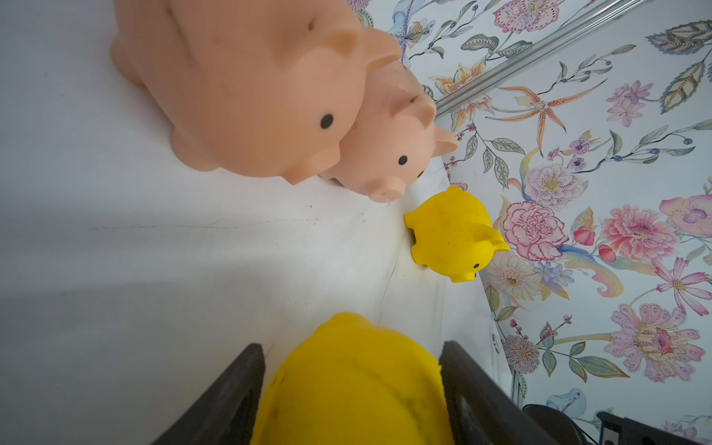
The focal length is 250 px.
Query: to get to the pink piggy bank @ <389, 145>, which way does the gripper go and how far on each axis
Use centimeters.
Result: 2.7 to the right; 4.9 up; 12.3 forward
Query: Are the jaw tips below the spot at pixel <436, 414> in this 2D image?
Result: no
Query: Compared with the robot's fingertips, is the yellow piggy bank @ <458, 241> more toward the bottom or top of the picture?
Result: top
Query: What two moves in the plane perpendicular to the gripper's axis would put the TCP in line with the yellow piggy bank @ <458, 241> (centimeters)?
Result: 12.8 to the right; 7.4 down
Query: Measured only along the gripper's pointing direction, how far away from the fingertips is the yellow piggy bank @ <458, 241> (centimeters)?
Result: 19.5
